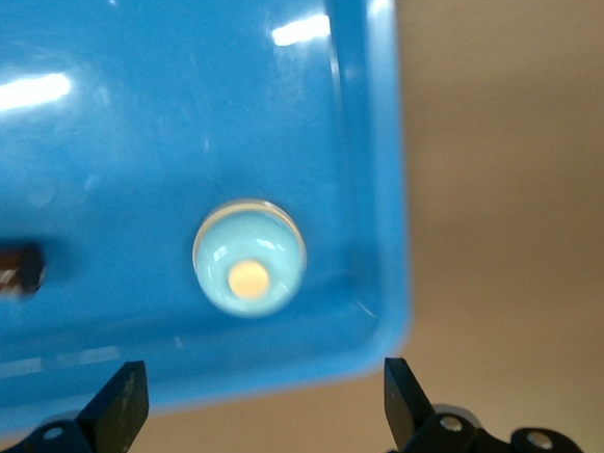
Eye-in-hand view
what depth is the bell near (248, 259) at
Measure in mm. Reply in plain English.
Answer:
From where the picture was taken, the bell near (248, 259) is about 208 mm away.
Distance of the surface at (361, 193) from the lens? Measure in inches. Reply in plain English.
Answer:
The surface at (361, 193) appears at a camera distance of 9.1 in.
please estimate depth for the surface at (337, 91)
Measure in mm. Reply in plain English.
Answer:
The camera is separated from the surface at (337, 91) by 223 mm.
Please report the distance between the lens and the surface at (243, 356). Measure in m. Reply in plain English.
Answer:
From the lens, the surface at (243, 356) is about 0.256 m away.
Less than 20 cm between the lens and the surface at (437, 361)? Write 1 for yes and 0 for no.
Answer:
0
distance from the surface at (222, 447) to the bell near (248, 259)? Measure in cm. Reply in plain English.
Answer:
As the crow flies, the surface at (222, 447) to the bell near (248, 259) is 16.6 cm.
